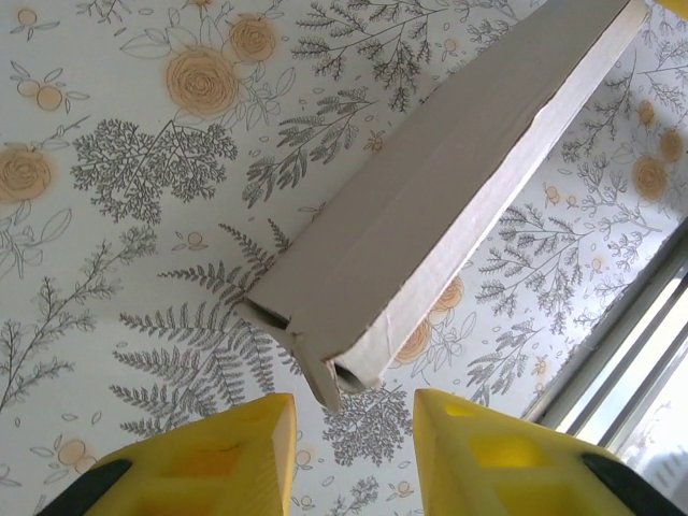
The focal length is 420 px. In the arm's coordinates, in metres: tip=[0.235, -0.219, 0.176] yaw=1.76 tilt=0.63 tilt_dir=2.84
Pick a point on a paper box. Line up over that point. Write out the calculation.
Paper box: at (507, 101)
Going straight down, the gripper lands at: (266, 343)
Offset right in the image ≈ 0.072 m
Offset up in the image ≈ 0.096 m
Image right, in the arm's axes = (cos(yaw), sin(yaw)) = (cos(1.76), sin(1.76)) = (-0.188, 0.982)
Image up, in the arm's axes = (-sin(yaw), cos(yaw)) = (-0.982, -0.188)
Move = offset right × image right + offset up × image up = 0.072 × (-0.188, 0.982) + 0.096 × (-0.982, -0.188) = (-0.108, 0.053) m
Target = tip + move = (0.235, -0.219) + (-0.108, 0.053) = (0.127, -0.166) m
Length of the move = √((-0.108)² + 0.053²) = 0.120 m
Lined up to begin with (within 0.02 m)? 0.120 ≥ 0.02, so no
